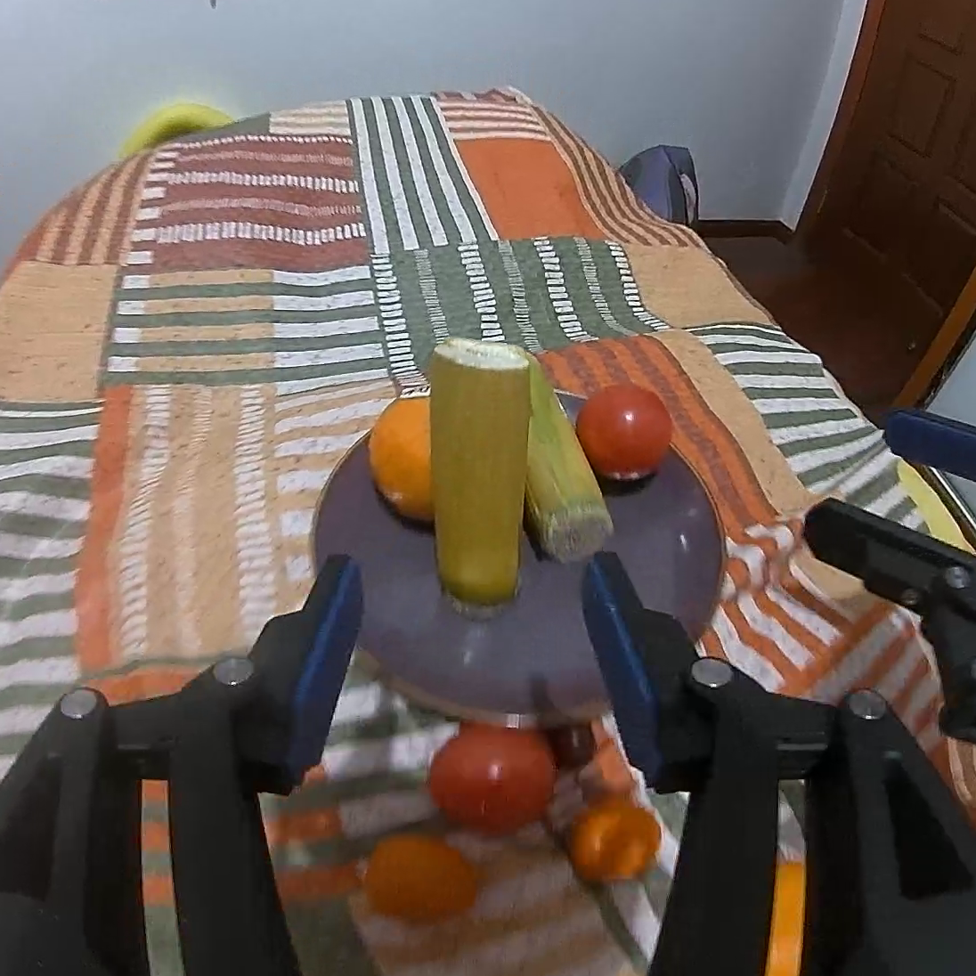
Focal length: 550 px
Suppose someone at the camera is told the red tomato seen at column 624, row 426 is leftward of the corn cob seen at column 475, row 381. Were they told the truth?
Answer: no
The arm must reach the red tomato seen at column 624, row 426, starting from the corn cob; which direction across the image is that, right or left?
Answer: right
